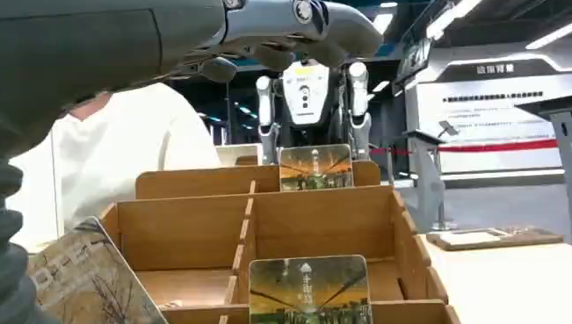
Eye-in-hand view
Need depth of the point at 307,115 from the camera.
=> Looks like 2.08 m.
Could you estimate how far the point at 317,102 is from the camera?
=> That's 2.05 m.
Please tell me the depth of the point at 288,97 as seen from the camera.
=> Somewhere near 2.12 m.
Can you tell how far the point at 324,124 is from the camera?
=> Its depth is about 2.08 m.
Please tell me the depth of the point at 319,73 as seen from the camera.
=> The point at 319,73 sits about 2.06 m away.
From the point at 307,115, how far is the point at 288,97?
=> ~0.15 m
